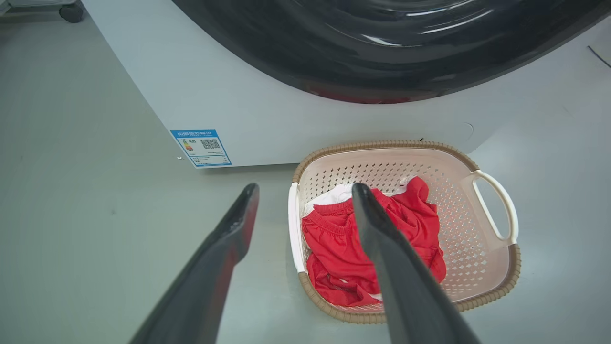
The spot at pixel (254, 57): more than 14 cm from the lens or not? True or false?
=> true
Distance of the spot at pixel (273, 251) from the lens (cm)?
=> 43.6 cm
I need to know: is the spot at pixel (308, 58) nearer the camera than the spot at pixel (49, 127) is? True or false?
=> true
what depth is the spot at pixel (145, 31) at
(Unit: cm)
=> 23.5 cm
